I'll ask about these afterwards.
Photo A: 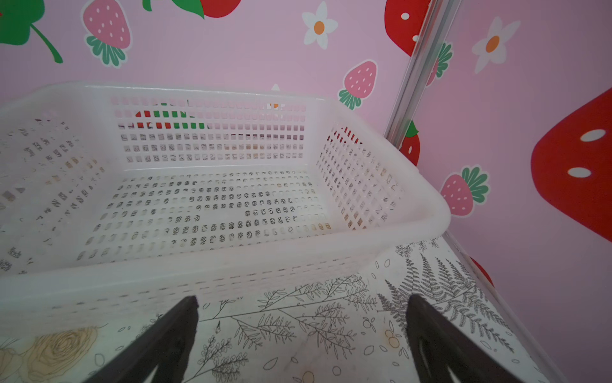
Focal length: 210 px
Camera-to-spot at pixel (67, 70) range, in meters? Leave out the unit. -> 0.374
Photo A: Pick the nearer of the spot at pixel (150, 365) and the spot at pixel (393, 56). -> spot at pixel (150, 365)
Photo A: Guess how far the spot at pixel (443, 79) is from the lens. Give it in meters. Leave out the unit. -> 0.372
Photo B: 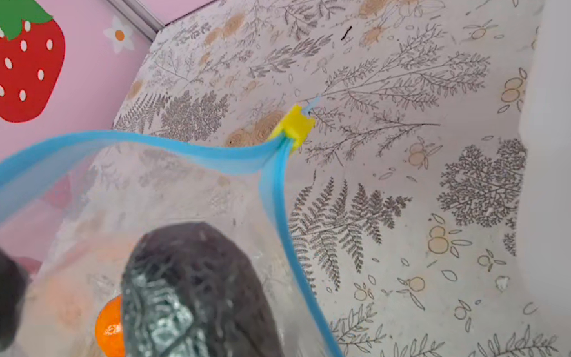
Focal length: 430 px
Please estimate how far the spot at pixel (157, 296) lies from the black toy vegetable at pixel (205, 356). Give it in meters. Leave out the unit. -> 0.012
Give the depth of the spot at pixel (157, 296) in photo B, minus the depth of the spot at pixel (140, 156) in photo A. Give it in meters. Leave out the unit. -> -0.210
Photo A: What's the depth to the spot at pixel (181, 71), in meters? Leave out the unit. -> 0.393
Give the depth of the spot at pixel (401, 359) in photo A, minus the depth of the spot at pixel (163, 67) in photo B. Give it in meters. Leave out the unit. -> -0.482
